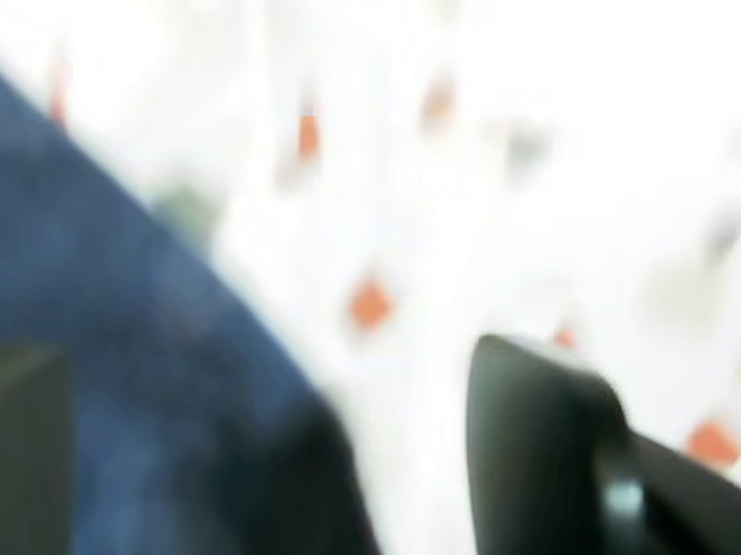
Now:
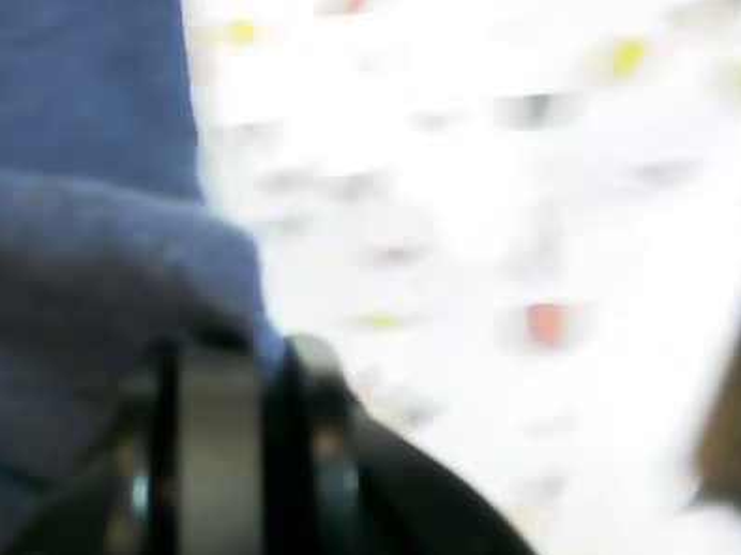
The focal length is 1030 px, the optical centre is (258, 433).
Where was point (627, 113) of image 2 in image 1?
out of view
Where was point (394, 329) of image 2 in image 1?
[508, 21]
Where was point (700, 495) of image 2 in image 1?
out of view
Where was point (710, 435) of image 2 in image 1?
out of view
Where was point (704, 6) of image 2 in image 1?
out of view
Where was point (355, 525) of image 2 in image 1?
on the gripper
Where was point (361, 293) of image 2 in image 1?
out of view
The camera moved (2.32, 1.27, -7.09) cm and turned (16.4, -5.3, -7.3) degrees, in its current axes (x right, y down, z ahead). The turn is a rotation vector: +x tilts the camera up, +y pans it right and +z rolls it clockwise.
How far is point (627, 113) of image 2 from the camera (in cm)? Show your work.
Same point in image 1: out of view, so can't triangulate
Depth by eye ≈ 22.2 cm
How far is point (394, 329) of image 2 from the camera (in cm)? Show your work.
Same point in image 1: (508, 21)
Lens distortion: small
Without the rotation = (508, 21) rotated by (-16.4, 5.3, 7.3) degrees = (623, 367)
Disparity in x = 623 − 394 = 229 px
Pixels from centre = 623 − 258 = 365 px
Depth = (focal length × move right − pixels from centre × move ahead) / disparity = (1030 × 2.32 − 365 × (-7.09)) / 229 = (2389.6 − (-2587.85)) / 229 = 4977.45 / 229 = 21.7 cm
